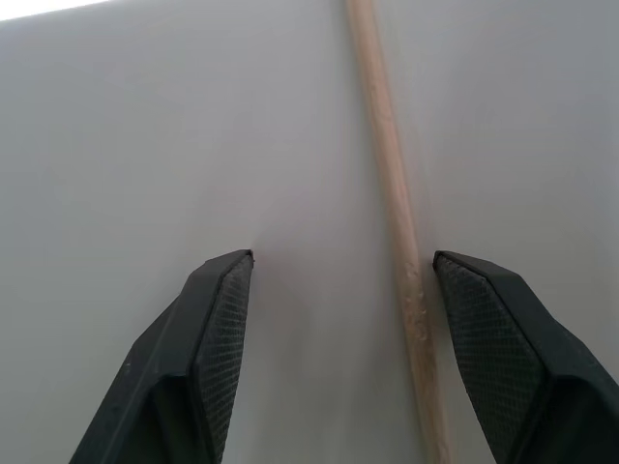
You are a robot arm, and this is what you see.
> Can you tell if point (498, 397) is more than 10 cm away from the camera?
No
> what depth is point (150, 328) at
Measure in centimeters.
6.8
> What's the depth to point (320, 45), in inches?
4.5
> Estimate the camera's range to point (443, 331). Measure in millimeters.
96
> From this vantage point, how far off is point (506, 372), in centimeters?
6.7
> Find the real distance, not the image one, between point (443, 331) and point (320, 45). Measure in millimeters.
89
